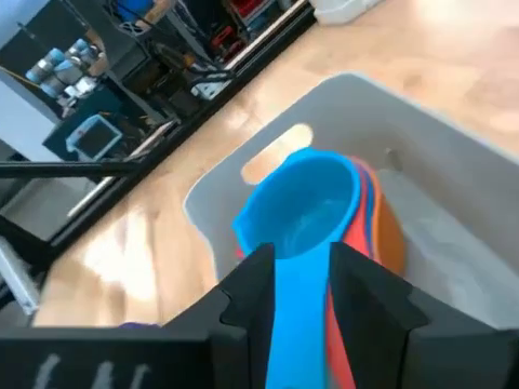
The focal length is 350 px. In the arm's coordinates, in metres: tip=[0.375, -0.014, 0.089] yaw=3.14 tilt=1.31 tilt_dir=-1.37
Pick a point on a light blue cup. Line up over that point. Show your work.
Light blue cup: pixel (297, 214)
Going straight down, the gripper lands at: (420, 370)
Gap right in the image ≈ -0.030 m
Gap up in the image ≈ 0.084 m
Image right, in the arm's axes = (cos(yaw), sin(yaw)) = (cos(3.14), sin(3.14)) = (-1.000, 0.002)
Image up, in the arm's axes = (-sin(yaw), cos(yaw)) = (-0.002, -1.000)
Move = gap right × image right + gap up × image up = -0.030 × (-1.000, 0.002) + 0.084 × (-0.002, -1.000) = (0.030, -0.084) m
Target = tip + move = (0.375, -0.014) + (0.030, -0.084) = (0.405, -0.098) m
Length of the move = √(0.030² + (-0.084)²) = 0.089 m
Lined up already (within 0.02 m)? 0.089 ≥ 0.02, so no
